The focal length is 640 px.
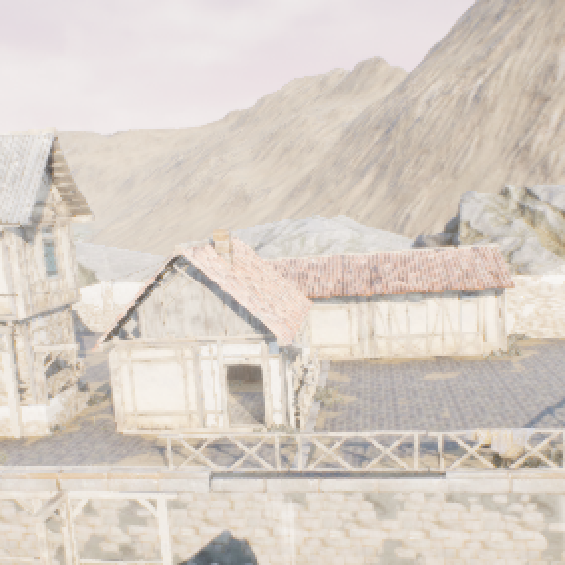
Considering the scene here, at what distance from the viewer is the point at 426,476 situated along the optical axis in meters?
15.8

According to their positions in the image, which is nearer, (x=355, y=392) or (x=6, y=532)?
(x=6, y=532)

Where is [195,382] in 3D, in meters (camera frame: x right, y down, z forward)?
(-2.77, 3.24, 19.95)

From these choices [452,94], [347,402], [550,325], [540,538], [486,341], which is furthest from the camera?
[452,94]

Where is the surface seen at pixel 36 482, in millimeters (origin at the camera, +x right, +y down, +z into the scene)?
(-6782, 5544, 17050)

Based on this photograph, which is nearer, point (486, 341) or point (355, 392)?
point (355, 392)

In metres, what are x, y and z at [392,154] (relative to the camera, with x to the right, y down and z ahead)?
(13.14, -15.16, 77.88)

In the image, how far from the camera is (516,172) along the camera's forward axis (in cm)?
5885

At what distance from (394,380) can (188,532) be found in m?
10.9

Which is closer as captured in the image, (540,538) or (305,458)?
(540,538)

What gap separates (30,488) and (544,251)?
2680 cm

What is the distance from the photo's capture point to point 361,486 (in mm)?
15852

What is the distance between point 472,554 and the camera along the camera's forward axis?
15799 millimetres

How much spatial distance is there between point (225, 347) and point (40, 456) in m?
6.50

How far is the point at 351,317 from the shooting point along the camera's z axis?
28363 millimetres

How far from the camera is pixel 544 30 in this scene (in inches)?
2883

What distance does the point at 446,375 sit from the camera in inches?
987

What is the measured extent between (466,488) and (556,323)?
17223 millimetres

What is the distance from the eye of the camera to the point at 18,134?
21418mm

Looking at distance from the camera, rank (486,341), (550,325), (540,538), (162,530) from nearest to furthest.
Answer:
(540,538)
(162,530)
(486,341)
(550,325)

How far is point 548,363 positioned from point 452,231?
1721 cm

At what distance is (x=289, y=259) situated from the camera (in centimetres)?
3134

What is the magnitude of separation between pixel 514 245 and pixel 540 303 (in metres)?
5.21
